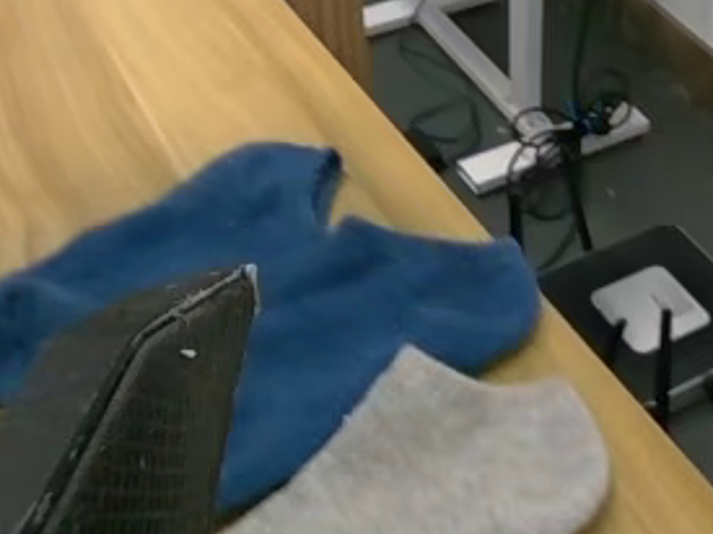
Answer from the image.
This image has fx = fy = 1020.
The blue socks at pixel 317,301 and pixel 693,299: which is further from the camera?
That's pixel 693,299.
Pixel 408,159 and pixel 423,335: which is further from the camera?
That's pixel 408,159.
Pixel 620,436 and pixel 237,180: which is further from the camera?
That's pixel 237,180.
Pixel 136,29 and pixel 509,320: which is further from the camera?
That's pixel 136,29.
